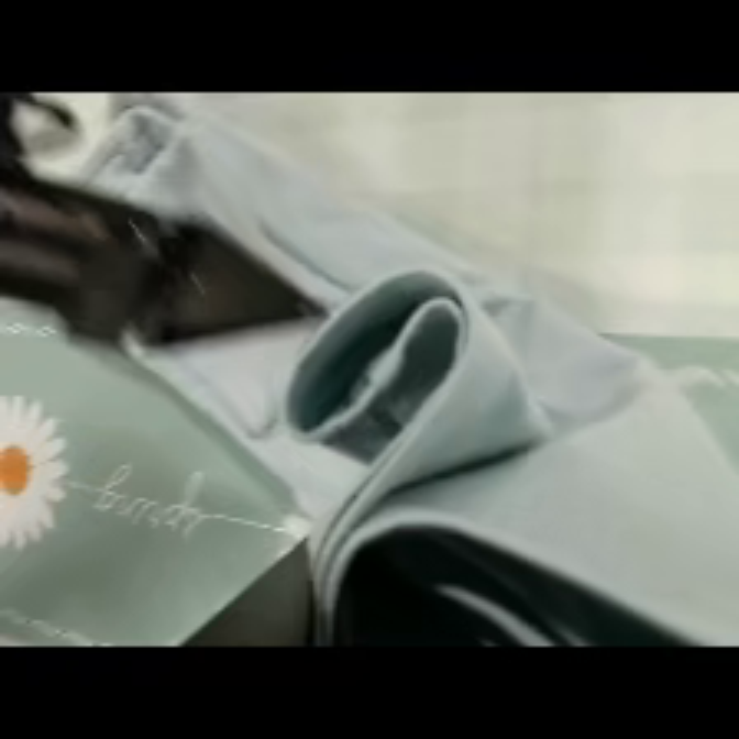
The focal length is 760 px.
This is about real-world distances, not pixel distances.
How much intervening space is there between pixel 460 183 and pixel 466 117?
3.7cm

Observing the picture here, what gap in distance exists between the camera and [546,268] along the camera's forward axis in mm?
398

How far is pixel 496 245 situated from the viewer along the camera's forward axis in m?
0.41

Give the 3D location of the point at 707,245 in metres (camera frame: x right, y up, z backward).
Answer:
(0.183, 0.078, -0.359)

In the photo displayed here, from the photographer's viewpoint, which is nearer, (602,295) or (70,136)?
(602,295)

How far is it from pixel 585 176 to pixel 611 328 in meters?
0.08

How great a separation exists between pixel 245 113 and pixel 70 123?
0.544ft

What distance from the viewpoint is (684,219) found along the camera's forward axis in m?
0.36

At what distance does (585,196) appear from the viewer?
1.278 feet

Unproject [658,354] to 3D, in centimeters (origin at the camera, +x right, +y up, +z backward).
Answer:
(16.4, 2.7, -36.8)

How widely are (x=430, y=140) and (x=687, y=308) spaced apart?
17.2cm

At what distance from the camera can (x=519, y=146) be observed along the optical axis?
16.11 inches

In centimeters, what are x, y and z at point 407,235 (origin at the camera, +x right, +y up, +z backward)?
(4.9, 9.9, -43.0)

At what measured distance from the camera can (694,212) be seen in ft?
1.19

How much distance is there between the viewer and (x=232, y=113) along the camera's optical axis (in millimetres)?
510

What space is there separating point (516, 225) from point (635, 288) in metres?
0.07

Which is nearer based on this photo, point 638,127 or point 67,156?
point 638,127

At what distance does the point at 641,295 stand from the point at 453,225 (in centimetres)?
11.0

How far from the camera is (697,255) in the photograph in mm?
361

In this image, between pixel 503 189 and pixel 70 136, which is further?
pixel 70 136

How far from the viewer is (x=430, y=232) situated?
1.419 feet
